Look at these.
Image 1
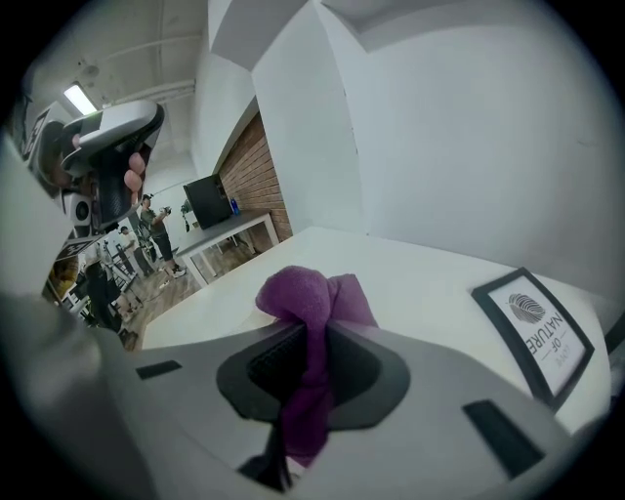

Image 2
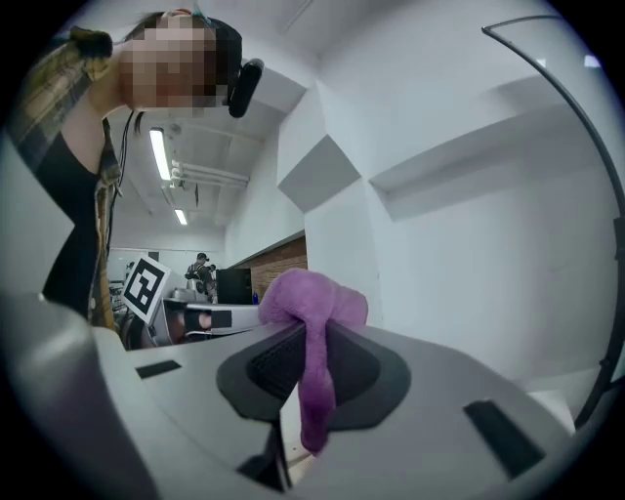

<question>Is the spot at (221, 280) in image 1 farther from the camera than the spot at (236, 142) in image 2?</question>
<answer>No</answer>
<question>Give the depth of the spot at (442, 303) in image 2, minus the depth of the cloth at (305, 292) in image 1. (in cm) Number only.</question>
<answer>31.8</answer>
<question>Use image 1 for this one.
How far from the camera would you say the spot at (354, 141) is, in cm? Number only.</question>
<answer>28.3</answer>
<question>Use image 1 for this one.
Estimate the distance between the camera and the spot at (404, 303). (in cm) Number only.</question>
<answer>18.8</answer>
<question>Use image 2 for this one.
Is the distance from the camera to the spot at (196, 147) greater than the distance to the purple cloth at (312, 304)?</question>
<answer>Yes</answer>
